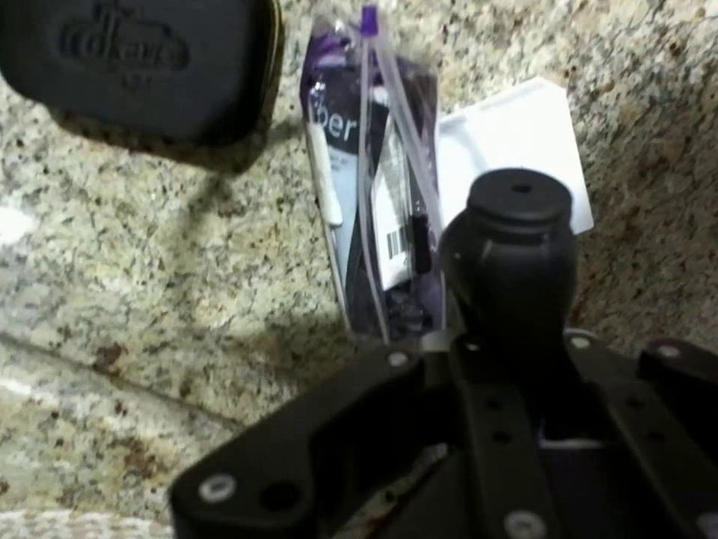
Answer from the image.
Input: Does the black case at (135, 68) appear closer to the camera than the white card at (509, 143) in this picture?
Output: Yes
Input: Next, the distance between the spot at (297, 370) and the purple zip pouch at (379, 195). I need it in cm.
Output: Approx. 22.6cm
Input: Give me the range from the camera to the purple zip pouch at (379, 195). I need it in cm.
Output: Approx. 29.1cm
